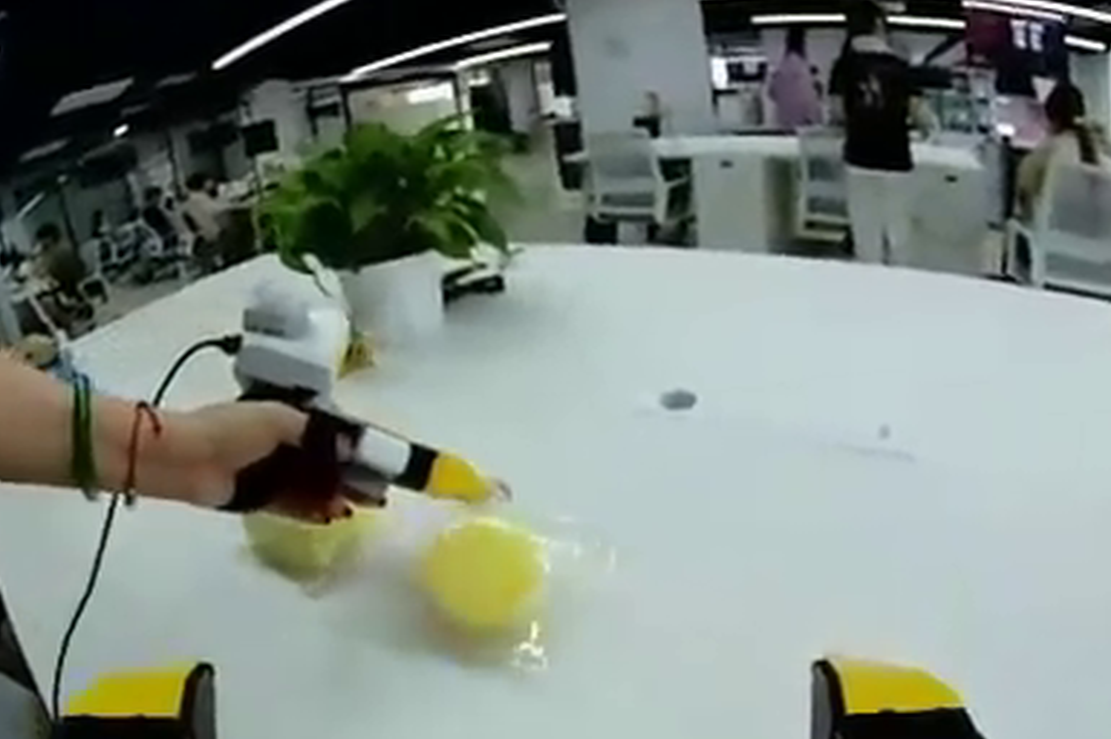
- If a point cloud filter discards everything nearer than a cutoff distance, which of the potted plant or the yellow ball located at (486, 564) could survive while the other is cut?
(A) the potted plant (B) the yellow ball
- (A) the potted plant
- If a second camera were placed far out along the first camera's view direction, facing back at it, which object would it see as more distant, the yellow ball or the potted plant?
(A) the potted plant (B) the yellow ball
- (B) the yellow ball
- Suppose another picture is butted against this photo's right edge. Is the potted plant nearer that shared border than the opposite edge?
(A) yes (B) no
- (B) no
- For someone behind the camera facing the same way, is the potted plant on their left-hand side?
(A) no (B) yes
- (B) yes
